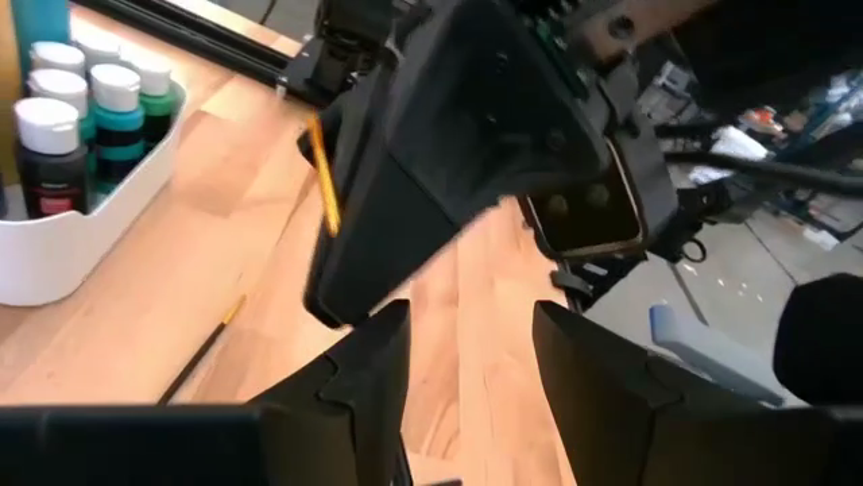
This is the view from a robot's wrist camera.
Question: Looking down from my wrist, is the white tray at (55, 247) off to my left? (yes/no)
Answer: yes

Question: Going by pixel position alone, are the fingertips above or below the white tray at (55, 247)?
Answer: below

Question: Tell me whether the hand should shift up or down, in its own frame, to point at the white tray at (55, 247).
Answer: down

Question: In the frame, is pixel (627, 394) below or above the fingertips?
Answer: below

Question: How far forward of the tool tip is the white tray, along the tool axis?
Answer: 0.137 metres

